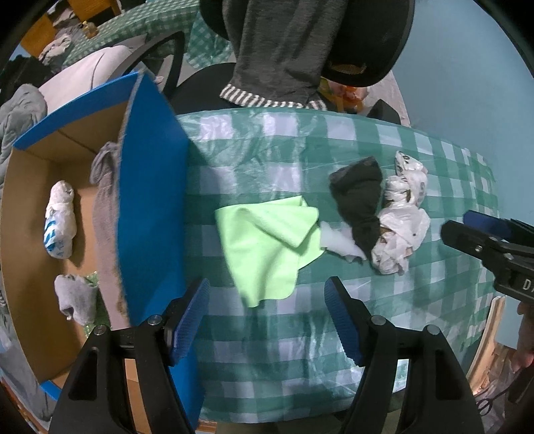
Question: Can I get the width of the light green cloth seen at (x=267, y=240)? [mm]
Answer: 90 mm

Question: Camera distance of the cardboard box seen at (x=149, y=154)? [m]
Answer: 0.110 m

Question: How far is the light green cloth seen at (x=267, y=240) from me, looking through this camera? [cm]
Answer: 18.3 cm

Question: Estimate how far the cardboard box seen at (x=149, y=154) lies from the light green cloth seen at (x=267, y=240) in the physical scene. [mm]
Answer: 121 mm

